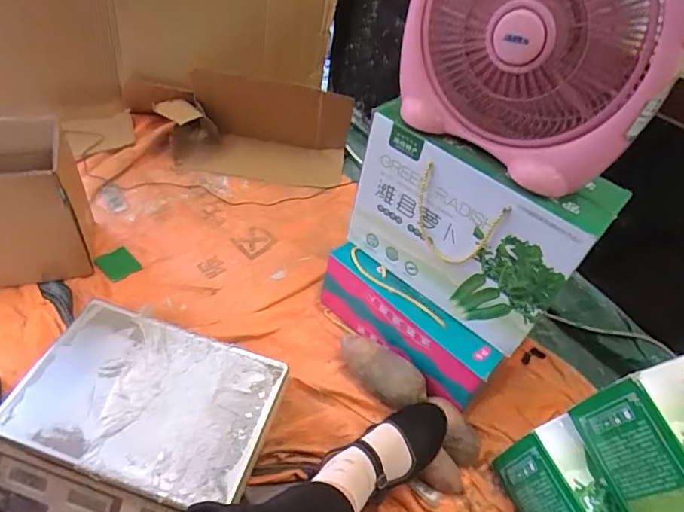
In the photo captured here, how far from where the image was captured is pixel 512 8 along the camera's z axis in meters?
0.546

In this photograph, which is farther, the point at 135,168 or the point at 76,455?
the point at 135,168

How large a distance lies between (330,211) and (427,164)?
0.470 metres

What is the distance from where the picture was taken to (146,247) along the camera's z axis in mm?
1020

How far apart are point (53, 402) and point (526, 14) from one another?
2.523 feet

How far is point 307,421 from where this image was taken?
2.594 ft

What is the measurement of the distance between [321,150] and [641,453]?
99.6cm

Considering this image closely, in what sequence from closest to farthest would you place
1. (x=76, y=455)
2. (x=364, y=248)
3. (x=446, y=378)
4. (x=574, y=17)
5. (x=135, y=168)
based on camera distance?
(x=574, y=17) → (x=76, y=455) → (x=446, y=378) → (x=364, y=248) → (x=135, y=168)

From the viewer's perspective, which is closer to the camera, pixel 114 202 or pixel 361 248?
pixel 361 248

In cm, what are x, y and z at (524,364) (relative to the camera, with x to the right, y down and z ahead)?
(35.2, 21.0, 93.6)

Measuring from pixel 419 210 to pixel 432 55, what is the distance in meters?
0.222

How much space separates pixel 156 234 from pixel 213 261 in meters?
0.142

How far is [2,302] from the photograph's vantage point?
870 millimetres

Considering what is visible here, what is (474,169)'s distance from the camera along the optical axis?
0.640m

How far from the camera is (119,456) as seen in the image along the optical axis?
62.1 centimetres

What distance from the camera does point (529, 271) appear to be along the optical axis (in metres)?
0.673

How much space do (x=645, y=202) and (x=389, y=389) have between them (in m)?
0.665

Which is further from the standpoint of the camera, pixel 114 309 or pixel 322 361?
pixel 322 361

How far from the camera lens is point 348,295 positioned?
2.958 ft

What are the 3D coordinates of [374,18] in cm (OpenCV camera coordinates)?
(7.9, -57.3, 117.0)

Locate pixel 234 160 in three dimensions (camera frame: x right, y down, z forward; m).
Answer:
(-0.281, -0.251, 1.270)

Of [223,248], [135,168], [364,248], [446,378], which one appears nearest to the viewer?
[446,378]

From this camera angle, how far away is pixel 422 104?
0.688 metres
